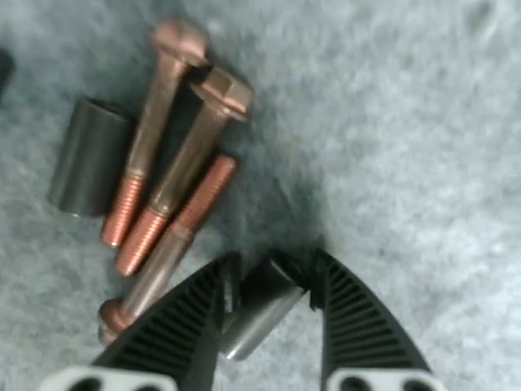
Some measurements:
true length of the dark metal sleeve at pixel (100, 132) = 3.4 cm
